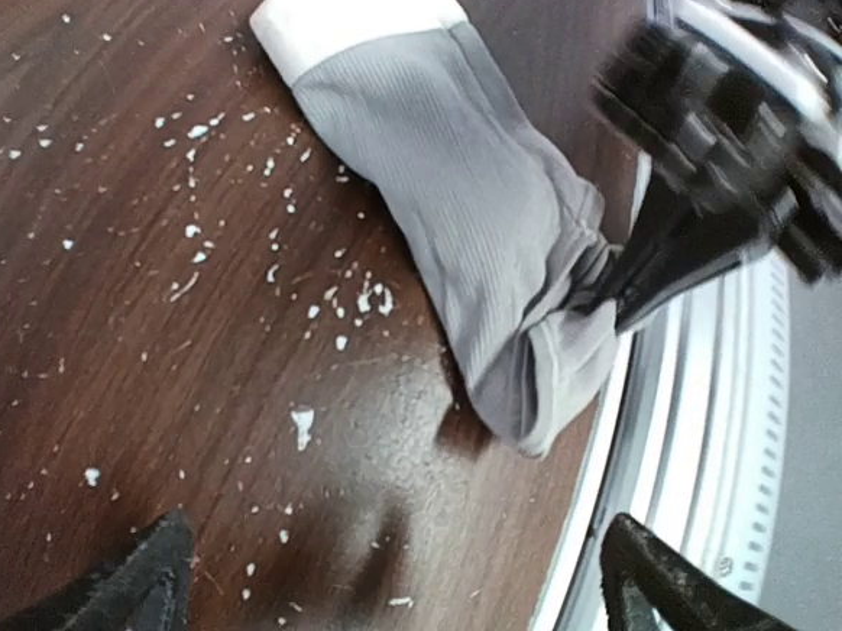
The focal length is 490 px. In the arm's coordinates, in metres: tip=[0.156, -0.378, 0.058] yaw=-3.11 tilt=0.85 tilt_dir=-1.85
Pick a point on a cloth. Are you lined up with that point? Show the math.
Cloth: pixel (389, 73)
Going straight down, the gripper lands at: (345, 523)
Gap right in the picture ≈ 0.004 m
Gap up in the picture ≈ 0.152 m
Picture right, in the arm's axes = (cos(yaw), sin(yaw)) = (cos(-3.11), sin(-3.11)) = (-1.000, -0.032)
Picture up, in the arm's axes = (-sin(yaw), cos(yaw)) = (0.032, -1.000)
Move = gap right × picture right + gap up × picture up = 0.004 × (-1.000, -0.032) + 0.152 × (0.032, -1.000) = (0.001, -0.152) m
Target = tip + move = (0.156, -0.378) + (0.001, -0.152) = (0.157, -0.530) m
Distance to move = √(0.001² + (-0.152)²) = 0.152 m
Lined up (within 0.02 m)? 0.152 ≥ 0.02, so no
